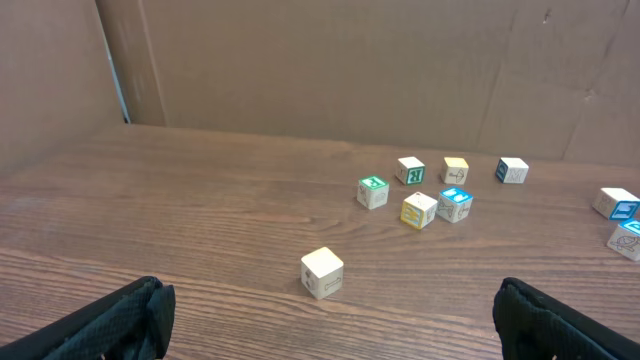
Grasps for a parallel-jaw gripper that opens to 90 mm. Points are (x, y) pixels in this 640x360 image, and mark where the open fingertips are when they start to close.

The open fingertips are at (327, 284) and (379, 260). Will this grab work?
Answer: No

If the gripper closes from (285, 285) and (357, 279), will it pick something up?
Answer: Yes

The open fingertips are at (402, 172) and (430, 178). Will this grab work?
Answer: No

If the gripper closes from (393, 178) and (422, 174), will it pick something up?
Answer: Yes

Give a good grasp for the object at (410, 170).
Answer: [[391, 178], [429, 179]]

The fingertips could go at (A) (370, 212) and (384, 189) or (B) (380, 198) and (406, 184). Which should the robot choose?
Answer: A

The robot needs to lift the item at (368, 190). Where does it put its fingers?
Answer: [[348, 194], [395, 198]]

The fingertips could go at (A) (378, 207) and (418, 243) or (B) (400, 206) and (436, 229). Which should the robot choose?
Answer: B

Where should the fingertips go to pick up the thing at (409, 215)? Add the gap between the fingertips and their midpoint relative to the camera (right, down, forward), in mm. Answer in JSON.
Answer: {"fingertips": [[399, 201], [441, 234]], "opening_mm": 77, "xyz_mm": [121, 44, 404]}

